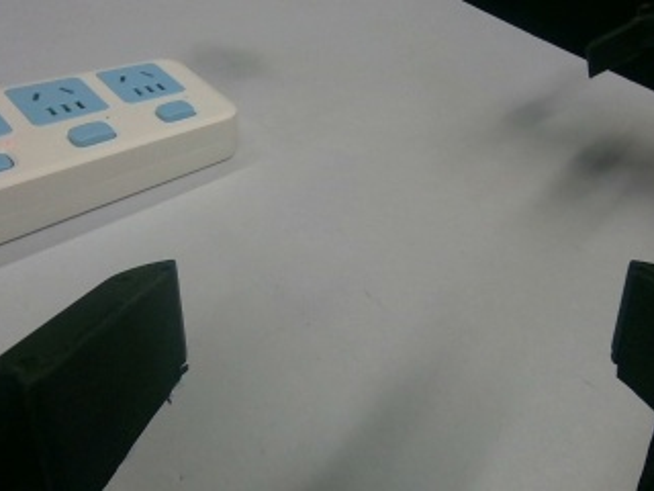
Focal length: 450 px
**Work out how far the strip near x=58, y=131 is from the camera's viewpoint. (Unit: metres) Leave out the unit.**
0.206

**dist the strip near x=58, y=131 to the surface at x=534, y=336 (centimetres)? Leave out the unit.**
24.1

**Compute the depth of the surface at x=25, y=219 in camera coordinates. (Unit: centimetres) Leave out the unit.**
19.4

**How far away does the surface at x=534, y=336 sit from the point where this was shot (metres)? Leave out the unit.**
0.210

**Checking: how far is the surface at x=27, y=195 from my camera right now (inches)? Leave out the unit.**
7.4

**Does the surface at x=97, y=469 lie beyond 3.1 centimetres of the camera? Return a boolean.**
True

